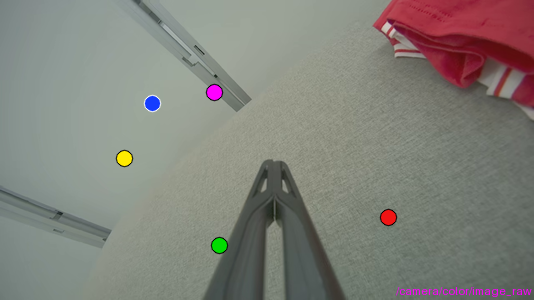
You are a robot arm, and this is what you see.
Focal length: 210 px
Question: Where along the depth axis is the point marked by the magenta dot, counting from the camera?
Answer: about 24.2 inches

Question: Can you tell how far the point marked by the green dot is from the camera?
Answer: about 9.0 inches

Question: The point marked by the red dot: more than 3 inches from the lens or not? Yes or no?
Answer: yes

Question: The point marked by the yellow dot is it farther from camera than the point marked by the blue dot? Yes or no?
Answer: yes

